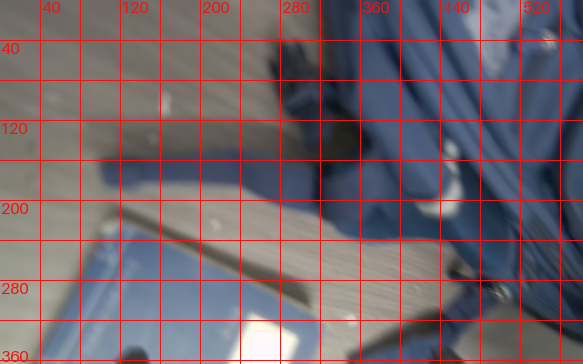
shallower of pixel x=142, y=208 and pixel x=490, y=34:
pixel x=142, y=208
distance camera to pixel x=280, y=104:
8.3 inches
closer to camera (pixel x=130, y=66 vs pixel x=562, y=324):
pixel x=130, y=66
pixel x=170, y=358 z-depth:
7.1 inches
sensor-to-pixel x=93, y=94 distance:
6.6 inches
